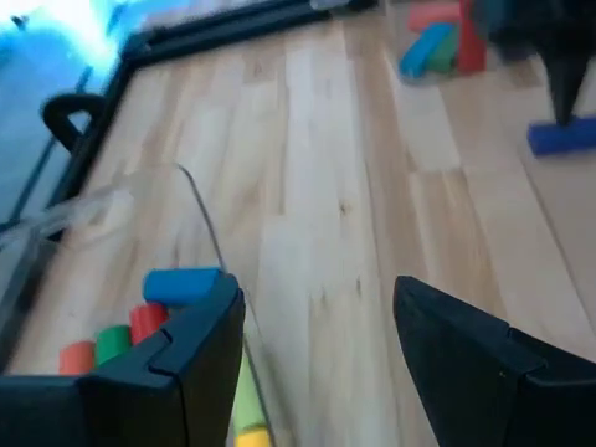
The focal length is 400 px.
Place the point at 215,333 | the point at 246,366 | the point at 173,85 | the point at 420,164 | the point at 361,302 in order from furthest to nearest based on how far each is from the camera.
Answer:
the point at 173,85
the point at 420,164
the point at 361,302
the point at 246,366
the point at 215,333

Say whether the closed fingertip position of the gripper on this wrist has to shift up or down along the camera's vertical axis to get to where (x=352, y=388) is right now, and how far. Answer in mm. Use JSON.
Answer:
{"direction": "down", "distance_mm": 87}

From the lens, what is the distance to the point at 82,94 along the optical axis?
0.51m

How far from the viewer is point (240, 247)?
0.35m

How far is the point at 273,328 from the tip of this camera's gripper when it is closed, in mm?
200

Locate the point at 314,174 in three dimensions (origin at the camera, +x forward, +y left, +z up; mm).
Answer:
(382, -15, 46)

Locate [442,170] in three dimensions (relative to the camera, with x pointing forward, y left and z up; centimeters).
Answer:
(34.7, -12.3, 4.5)

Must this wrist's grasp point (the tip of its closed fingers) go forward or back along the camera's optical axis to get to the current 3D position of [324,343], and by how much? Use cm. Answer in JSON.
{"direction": "forward", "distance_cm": 17.4}

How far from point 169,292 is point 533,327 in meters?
0.25

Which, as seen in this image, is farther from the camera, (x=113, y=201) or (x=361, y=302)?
(x=113, y=201)

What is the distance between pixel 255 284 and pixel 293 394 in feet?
0.30

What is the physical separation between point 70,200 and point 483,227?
16.43 inches

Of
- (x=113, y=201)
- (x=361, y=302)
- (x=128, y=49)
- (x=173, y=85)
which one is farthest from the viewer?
(x=128, y=49)

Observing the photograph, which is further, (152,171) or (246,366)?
(152,171)

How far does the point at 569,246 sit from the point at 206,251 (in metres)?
0.28

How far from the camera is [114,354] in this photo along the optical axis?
0.28 m

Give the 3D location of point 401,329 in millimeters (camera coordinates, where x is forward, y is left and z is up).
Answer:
(101, -26, -26)

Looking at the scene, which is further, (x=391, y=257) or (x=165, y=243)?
(x=165, y=243)

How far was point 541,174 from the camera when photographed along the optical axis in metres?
0.32

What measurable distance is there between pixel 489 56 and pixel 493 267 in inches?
9.59

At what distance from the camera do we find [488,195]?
0.32 meters

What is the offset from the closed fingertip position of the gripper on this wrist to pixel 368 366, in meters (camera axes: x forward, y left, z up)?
(0.158, -0.041, -0.075)

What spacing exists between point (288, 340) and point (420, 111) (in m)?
0.26

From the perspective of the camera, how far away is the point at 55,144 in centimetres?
226.7

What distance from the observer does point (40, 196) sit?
199.2cm

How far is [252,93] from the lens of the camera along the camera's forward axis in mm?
487

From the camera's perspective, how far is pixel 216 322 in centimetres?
7.6
